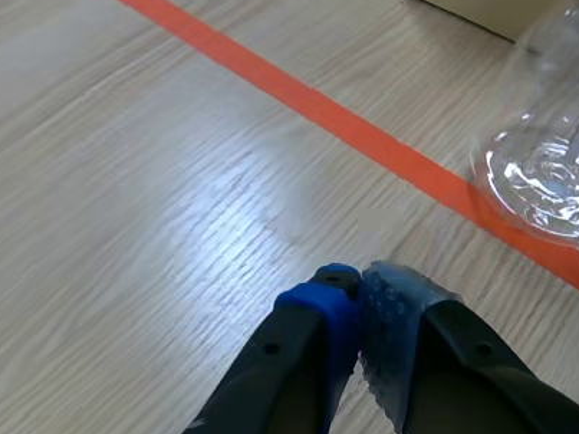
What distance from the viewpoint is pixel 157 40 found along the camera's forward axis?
32.8 centimetres

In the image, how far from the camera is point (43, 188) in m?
0.267

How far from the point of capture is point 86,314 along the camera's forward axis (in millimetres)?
232

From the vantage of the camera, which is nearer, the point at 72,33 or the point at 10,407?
the point at 10,407

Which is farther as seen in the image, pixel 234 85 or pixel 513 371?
pixel 234 85

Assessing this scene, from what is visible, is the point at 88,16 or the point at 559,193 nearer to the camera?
the point at 559,193

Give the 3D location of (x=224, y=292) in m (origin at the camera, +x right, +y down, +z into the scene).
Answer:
(-0.027, 0.032, 0.239)

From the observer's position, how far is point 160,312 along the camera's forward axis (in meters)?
0.234

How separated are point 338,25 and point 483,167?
136 millimetres

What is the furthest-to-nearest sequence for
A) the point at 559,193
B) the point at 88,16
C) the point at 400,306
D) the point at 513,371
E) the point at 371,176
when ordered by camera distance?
the point at 88,16, the point at 371,176, the point at 559,193, the point at 400,306, the point at 513,371

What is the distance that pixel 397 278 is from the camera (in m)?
0.115

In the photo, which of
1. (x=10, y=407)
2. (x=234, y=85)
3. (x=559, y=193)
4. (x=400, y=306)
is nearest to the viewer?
(x=400, y=306)

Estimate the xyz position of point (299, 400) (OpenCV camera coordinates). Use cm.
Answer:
(0.2, 3.0, 9.0)

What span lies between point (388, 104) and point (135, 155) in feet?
0.439

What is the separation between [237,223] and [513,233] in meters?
0.128

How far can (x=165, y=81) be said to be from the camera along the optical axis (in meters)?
0.310

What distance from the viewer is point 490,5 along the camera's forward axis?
0.334 meters

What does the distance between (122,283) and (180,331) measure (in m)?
0.034

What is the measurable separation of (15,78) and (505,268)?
0.264 metres

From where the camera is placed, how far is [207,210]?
0.863 ft

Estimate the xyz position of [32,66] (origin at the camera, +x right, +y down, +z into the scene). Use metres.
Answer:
(-0.136, -0.079, 0.312)

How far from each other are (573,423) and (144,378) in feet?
0.583

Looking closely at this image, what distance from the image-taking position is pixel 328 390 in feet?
0.363
